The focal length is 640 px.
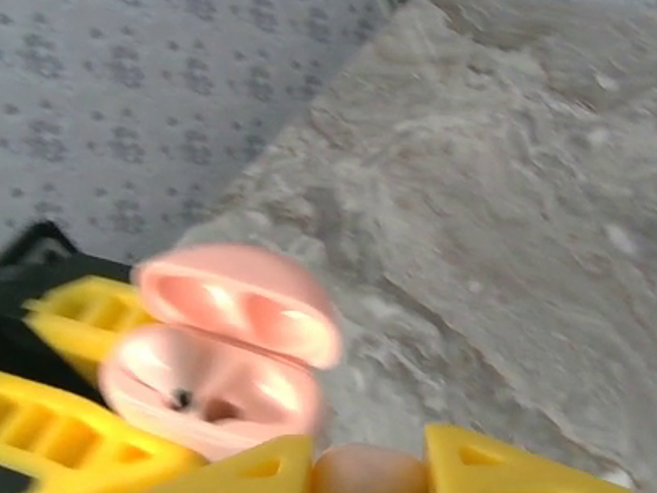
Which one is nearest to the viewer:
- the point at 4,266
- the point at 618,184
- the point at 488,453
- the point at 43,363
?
the point at 488,453

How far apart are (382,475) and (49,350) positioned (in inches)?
4.53

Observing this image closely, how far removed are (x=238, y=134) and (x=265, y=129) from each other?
42mm

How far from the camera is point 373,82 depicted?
2.439ft

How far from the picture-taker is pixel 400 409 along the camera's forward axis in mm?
467

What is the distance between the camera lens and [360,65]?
0.778 metres

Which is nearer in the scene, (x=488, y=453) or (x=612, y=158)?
(x=488, y=453)

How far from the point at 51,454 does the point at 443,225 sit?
444 mm

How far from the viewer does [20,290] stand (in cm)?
18.4

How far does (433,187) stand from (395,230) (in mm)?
55

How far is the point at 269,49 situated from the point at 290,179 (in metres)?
0.205

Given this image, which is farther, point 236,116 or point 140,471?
point 236,116

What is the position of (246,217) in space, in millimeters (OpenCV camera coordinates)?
(-89, -33, 703)

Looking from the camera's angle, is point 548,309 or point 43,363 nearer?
point 43,363

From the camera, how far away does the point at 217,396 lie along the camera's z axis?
0.139 m

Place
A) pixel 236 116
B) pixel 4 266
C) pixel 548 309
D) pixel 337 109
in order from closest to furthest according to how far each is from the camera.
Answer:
1. pixel 4 266
2. pixel 548 309
3. pixel 337 109
4. pixel 236 116

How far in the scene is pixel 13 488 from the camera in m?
0.138

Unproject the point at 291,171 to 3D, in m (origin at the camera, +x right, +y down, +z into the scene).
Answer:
(-0.040, -0.084, 0.712)

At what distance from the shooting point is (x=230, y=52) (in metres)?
0.774

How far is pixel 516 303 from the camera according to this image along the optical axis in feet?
1.544

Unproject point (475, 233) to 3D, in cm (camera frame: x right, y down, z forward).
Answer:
(12.4, -1.1, 53.1)

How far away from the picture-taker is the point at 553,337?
17.31 inches
